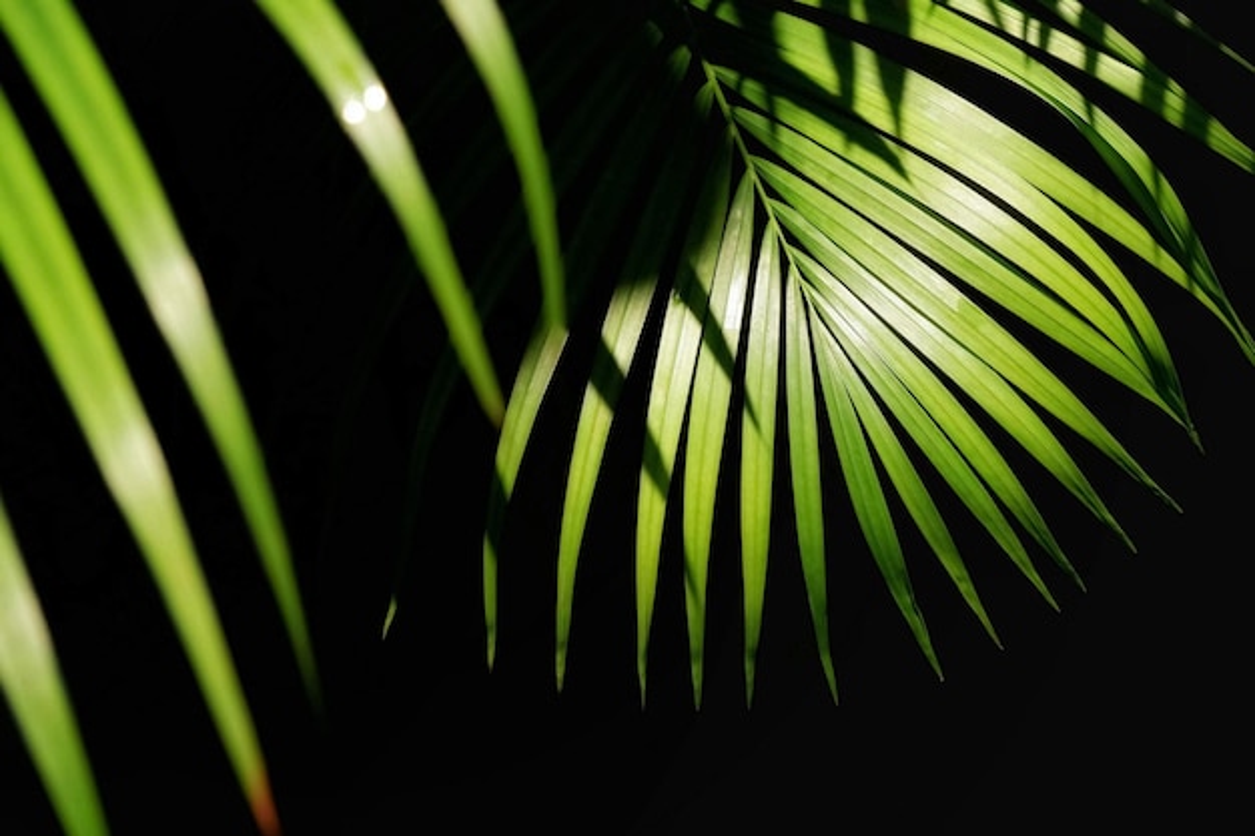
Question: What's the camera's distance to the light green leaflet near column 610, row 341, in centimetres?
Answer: Maybe 68.9 cm.

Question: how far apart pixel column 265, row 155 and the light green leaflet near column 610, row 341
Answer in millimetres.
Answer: I get 212 mm.

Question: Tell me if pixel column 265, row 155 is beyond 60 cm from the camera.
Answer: yes

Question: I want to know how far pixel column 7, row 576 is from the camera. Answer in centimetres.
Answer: The camera is 40.5 cm from pixel column 7, row 576.

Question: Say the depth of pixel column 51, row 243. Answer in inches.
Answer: 16.4 in from the camera.

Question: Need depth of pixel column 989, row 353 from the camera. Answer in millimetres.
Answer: The camera is 691 mm from pixel column 989, row 353.

